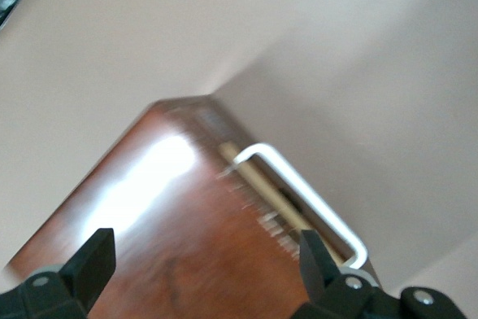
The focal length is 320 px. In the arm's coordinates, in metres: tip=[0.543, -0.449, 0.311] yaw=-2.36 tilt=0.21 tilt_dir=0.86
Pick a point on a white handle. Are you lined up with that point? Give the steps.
White handle: pixel (270, 155)
Where the gripper would land: (245, 178)
Offset right in the image ≈ 0.020 m
Offset up in the image ≈ 0.016 m
Image right, in the arm's axes = (cos(yaw), sin(yaw)) = (cos(-2.36), sin(-2.36)) = (-0.710, -0.704)
Image up, in the arm's axes = (-sin(yaw), cos(yaw)) = (0.704, -0.710)
Move = offset right × image right + offset up × image up = 0.020 × (-0.710, -0.704) + 0.016 × (0.704, -0.710) = (-0.003, -0.025) m
New position = tip + move = (0.543, -0.449) + (-0.003, -0.025) = (0.540, -0.474) m
Distance to move = √((-0.003)² + (-0.025)²) = 0.025 m
Lined up (within 0.02 m)? 0.025 ≥ 0.02, so no
